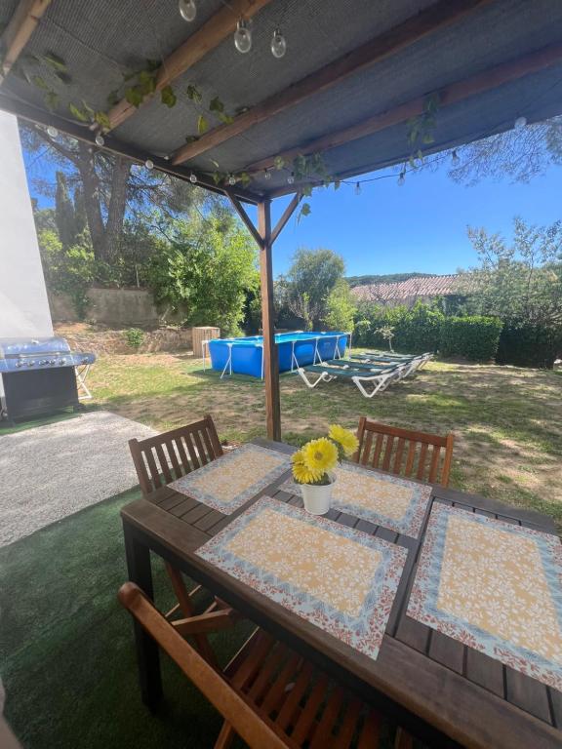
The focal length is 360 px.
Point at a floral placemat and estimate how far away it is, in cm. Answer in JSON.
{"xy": [312, 570], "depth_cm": 82.5}
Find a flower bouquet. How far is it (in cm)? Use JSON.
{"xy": [321, 466], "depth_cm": 91.5}
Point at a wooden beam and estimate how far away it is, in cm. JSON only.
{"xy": [267, 325], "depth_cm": 231.6}
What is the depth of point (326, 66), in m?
1.217
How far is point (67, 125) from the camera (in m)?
1.452
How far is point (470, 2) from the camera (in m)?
1.005
